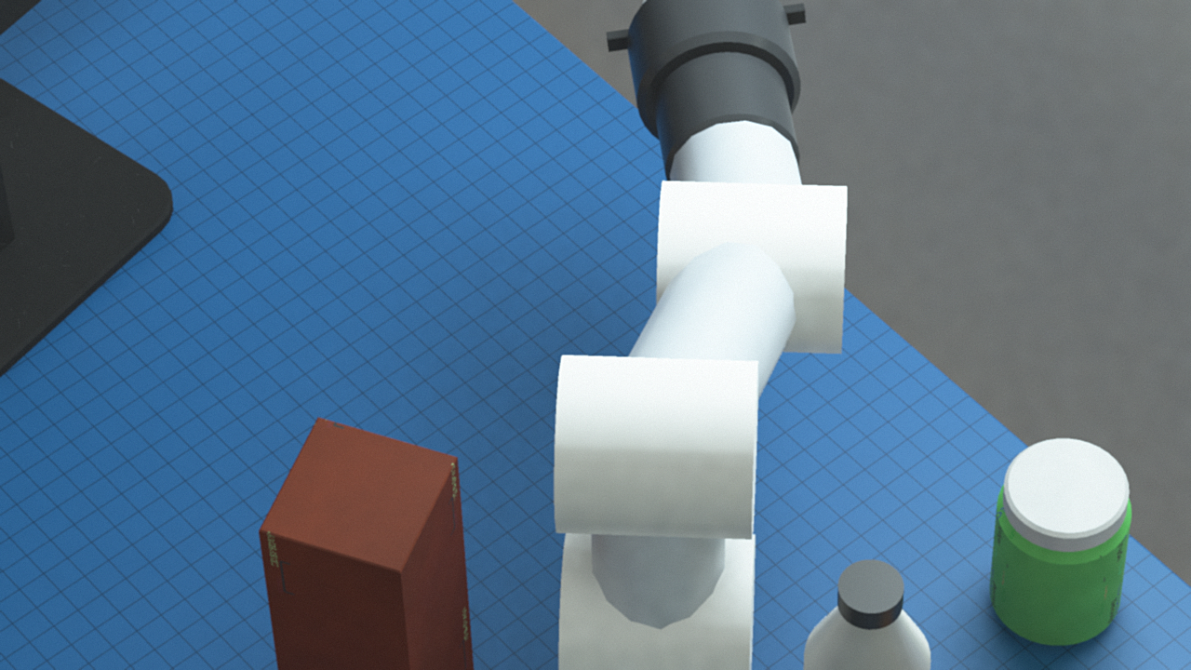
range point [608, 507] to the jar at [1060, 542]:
29 cm
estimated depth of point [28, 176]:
233 cm
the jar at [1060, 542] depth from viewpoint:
206 cm
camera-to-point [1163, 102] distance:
258 cm
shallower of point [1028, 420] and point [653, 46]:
Point [653, 46]
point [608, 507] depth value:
187 cm
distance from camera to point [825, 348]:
200 cm
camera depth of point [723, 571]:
194 cm
